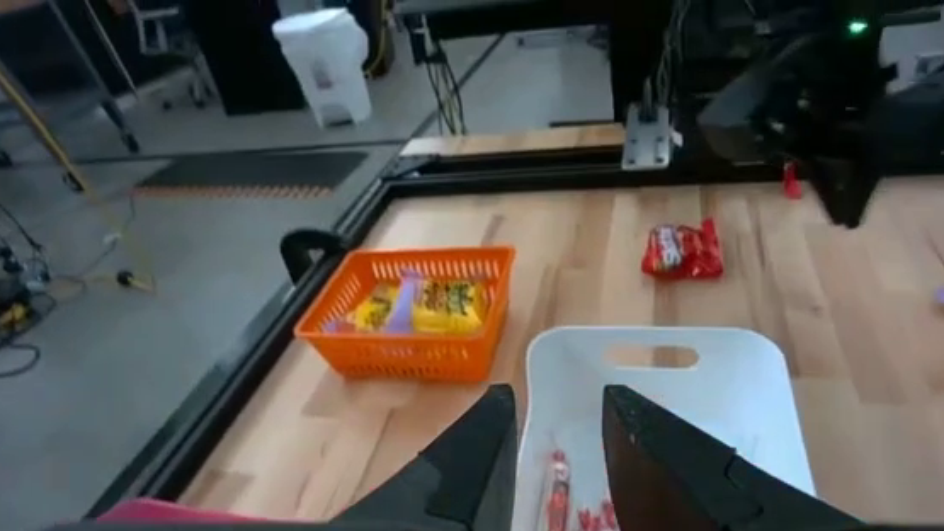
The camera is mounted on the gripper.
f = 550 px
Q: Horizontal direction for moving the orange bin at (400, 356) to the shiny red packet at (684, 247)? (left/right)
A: right
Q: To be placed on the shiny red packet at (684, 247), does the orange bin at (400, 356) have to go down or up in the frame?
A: up
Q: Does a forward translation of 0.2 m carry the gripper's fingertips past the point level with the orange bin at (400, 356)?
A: no
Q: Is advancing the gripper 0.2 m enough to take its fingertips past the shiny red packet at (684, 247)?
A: no
